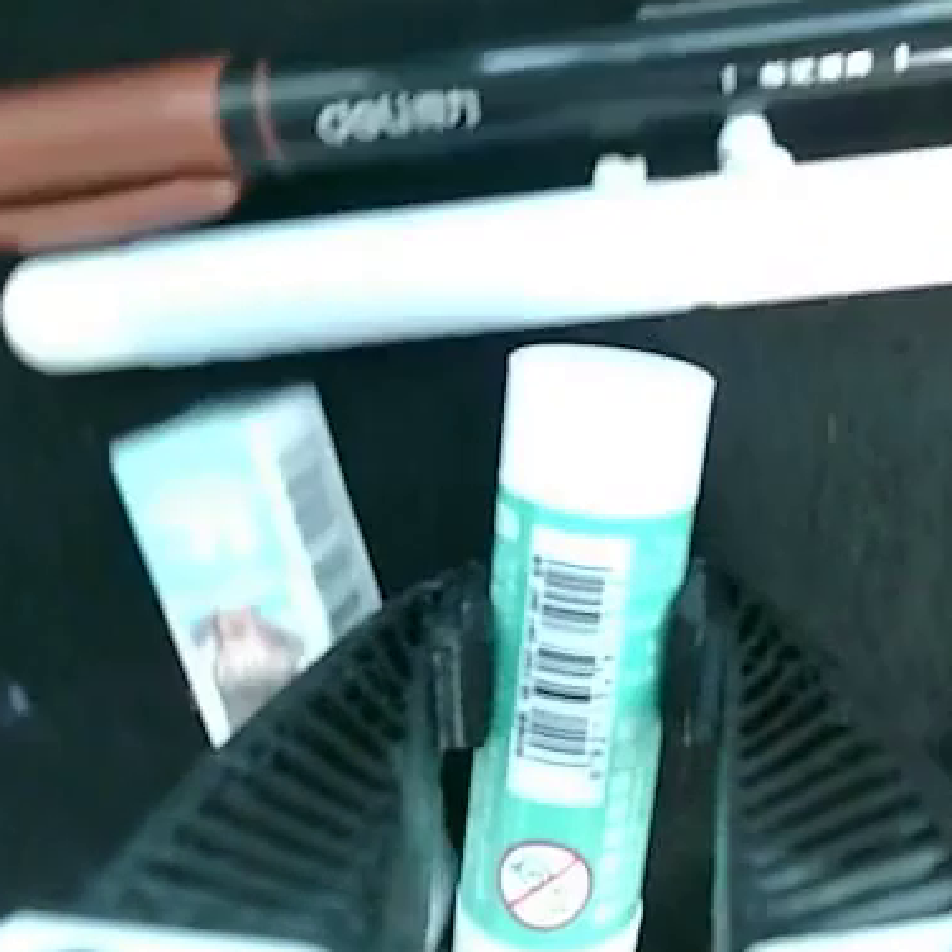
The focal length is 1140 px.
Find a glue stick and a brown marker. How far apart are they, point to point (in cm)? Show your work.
Glue stick: at (583, 520), depth ≈ 12.0 cm
Brown marker: at (558, 87), depth ≈ 11.3 cm
Gap in the image plane ≈ 4.3 cm
Depth gap = 12.0 - 11.3 = 0.7 cm
Total distance = sqrt(gap in the image plane^2 + depth gap^2) = sqrt(4.3^2 + 0.7^2) = 4.4 cm
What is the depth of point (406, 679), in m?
0.12
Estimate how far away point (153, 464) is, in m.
0.12
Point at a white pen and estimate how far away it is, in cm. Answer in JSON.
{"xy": [755, 229], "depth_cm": 11.2}
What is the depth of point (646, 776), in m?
0.13
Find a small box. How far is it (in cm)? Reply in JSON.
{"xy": [251, 532], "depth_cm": 12.6}
